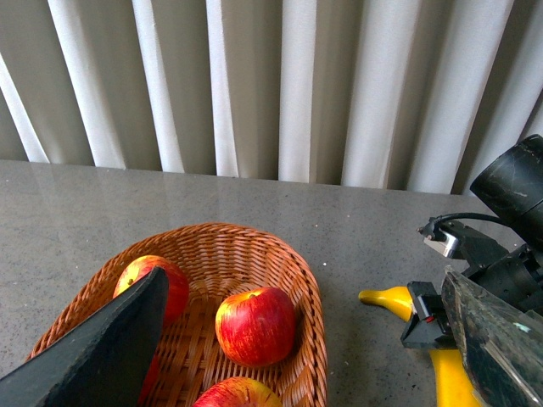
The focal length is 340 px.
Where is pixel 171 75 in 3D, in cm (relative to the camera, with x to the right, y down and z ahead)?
(-17.6, -23.5, 59.9)

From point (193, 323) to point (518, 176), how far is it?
1.056 ft

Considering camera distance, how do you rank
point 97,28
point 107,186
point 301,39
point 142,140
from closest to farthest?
point 301,39, point 97,28, point 107,186, point 142,140

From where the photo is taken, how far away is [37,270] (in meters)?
0.47

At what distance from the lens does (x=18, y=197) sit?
2.083ft

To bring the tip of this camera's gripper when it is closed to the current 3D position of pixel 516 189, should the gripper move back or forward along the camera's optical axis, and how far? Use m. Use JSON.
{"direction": "forward", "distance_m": 0.104}

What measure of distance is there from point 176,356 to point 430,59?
585 millimetres

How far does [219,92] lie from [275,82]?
0.11 meters

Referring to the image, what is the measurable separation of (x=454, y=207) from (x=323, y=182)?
0.821 feet

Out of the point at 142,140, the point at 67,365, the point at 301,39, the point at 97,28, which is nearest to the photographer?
the point at 67,365

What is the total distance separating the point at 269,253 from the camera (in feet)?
1.32

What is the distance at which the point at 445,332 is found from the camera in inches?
10.48

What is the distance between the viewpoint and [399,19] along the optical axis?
0.50 meters

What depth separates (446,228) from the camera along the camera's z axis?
0.29 m

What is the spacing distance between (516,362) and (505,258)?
20.6 cm

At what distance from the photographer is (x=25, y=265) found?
47.5 centimetres

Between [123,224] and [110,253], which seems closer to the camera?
[110,253]

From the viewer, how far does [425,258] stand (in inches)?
19.47

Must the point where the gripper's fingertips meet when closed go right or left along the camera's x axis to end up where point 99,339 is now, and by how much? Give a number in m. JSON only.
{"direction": "left", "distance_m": 0.044}

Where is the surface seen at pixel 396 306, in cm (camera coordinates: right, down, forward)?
(14.6, 11.4, 39.1)

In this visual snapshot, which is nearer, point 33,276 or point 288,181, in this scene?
point 33,276

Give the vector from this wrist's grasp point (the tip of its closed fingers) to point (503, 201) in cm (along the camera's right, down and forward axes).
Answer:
(13.8, -2.6, 11.0)

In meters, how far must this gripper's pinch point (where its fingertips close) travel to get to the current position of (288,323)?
0.21

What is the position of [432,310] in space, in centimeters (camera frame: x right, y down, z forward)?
(13.1, 8.3, 27.3)

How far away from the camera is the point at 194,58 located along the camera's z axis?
612 mm

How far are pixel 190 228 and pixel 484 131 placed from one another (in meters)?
0.56

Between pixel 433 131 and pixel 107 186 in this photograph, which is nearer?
pixel 433 131
